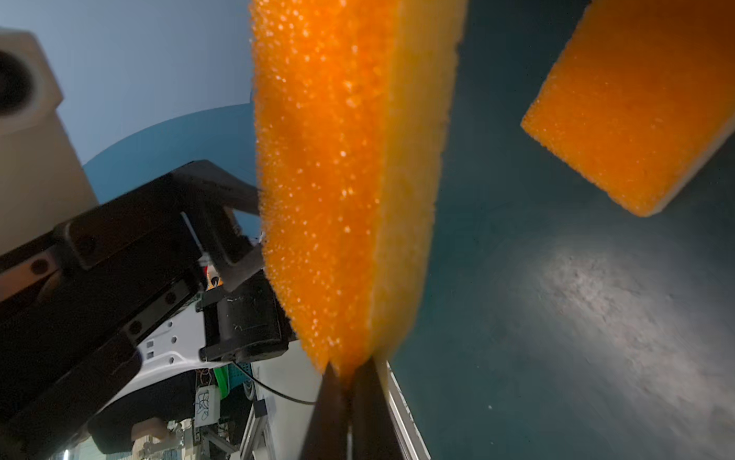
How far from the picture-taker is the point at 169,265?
170 mm

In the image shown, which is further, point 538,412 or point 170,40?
point 170,40

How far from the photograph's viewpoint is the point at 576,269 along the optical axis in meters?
0.202

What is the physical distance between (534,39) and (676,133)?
0.094 m

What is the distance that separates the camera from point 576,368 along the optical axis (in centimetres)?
21.1

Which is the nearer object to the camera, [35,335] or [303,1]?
[303,1]

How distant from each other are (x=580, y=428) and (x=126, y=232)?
246 mm

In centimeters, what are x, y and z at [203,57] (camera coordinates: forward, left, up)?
(48.3, 24.7, 24.3)

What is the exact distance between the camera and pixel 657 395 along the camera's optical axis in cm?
18.2

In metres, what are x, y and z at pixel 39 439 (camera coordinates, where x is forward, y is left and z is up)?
(0.121, 0.108, -0.063)

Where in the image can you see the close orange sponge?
[353, 128]

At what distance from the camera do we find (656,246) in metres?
0.171

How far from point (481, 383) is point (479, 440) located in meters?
0.040

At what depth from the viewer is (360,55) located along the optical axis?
0.060 meters

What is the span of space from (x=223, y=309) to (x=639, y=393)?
0.332m

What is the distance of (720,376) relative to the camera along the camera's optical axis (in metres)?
0.163

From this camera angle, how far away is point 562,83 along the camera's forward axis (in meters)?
0.171

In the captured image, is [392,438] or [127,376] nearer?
[392,438]
